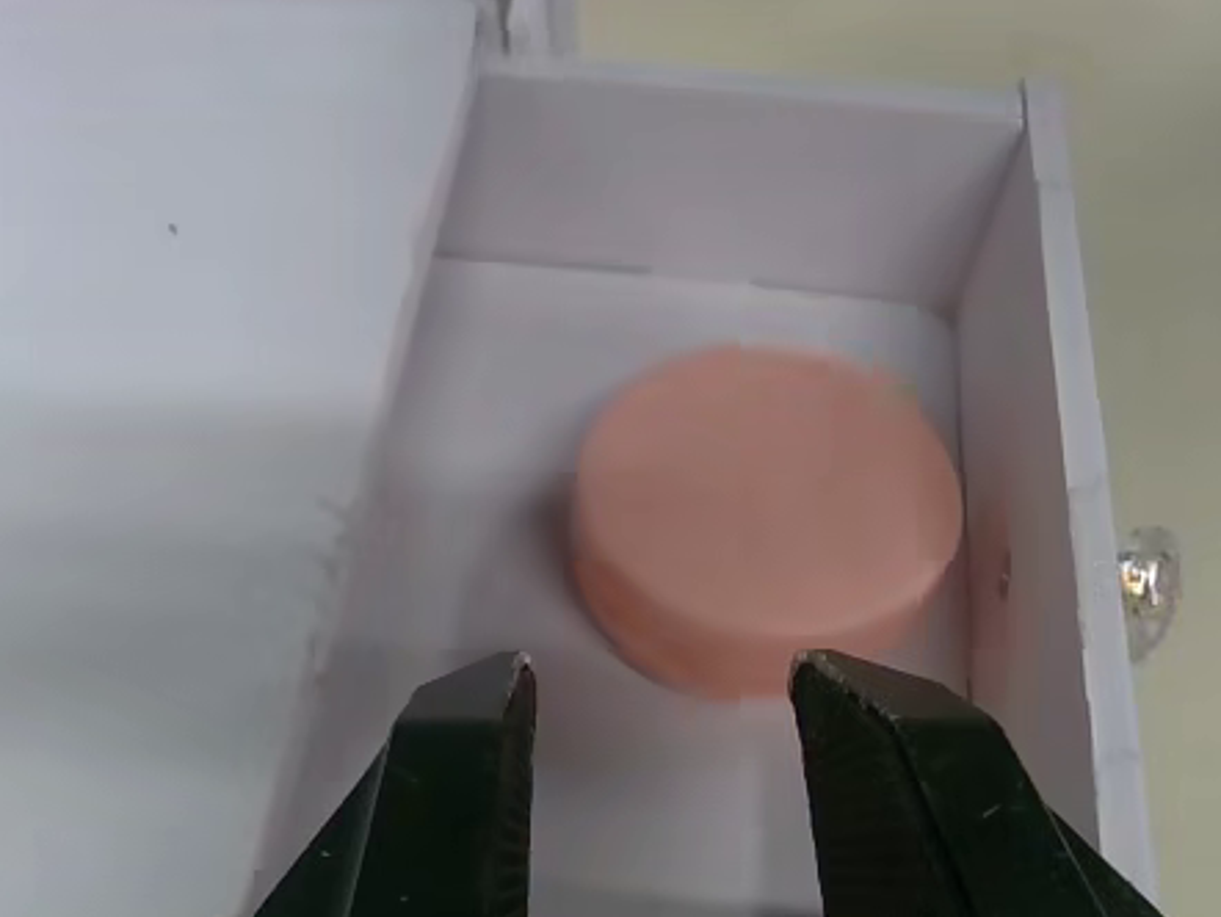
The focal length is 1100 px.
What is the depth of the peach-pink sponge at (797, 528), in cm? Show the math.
Real span ≈ 5.2 cm
Opposite edges: (571, 508), (956, 543)
Span in pixels = √((956 - 571)² + (543 - 508)²) = 387 px
Depth = focal length · real span / span in pixels = 1100 · 5.2 / 387 = 14.8 cm
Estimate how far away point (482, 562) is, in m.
0.165
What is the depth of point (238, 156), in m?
0.164
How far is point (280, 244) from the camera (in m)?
0.154
